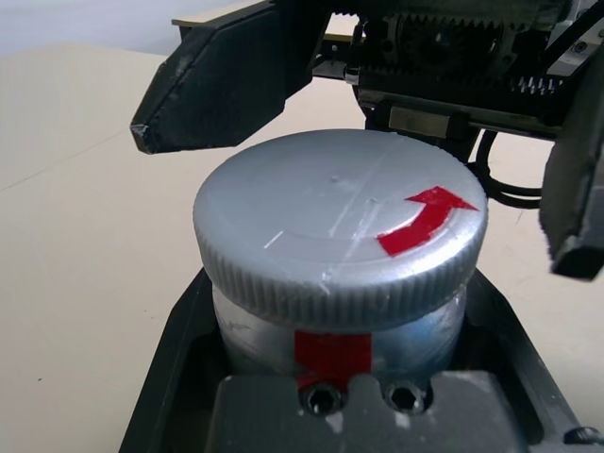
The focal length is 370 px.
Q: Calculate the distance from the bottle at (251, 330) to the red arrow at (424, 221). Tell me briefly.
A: Looks like 39 mm.
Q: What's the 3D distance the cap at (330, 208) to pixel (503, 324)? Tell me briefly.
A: 44 mm or so.
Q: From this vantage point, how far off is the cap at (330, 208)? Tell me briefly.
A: Estimated at 74 mm.
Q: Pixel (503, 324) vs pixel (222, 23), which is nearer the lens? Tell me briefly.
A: Should be pixel (503, 324).
